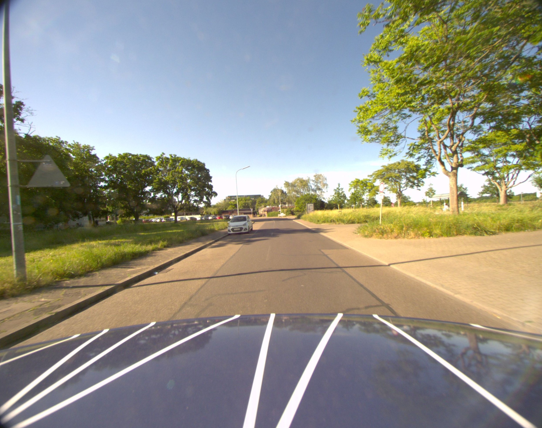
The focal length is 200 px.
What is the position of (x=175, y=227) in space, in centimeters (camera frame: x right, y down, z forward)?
(-1230, 173, 2602)

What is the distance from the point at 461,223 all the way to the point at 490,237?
115 cm

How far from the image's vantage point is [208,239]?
44.1ft

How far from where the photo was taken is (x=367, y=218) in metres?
20.9

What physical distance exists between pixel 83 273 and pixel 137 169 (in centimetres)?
4395

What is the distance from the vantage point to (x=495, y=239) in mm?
8004

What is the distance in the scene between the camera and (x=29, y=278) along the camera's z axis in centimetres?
494

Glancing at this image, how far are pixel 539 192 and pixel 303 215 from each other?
2844 inches

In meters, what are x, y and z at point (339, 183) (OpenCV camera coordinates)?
(8.79, -3.93, 25.28)

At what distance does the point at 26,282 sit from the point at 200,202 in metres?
35.0

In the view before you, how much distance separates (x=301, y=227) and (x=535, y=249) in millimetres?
14688

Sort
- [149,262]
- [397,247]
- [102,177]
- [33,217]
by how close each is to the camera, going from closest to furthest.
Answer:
[149,262] < [397,247] < [33,217] < [102,177]

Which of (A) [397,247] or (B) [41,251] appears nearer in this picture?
(A) [397,247]

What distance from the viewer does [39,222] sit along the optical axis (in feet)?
75.7

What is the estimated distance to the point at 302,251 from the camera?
8.46 m

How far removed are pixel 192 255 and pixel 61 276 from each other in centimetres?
421

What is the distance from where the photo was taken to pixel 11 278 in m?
4.86

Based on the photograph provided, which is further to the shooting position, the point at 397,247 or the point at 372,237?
the point at 372,237

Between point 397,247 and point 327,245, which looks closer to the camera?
point 397,247

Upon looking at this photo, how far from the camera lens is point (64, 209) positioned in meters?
26.0

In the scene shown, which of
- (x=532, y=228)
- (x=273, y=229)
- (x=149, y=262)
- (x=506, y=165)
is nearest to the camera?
(x=149, y=262)

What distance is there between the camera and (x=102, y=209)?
44409mm

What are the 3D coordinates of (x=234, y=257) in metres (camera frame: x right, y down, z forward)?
(-1.45, 1.73, 7.98)
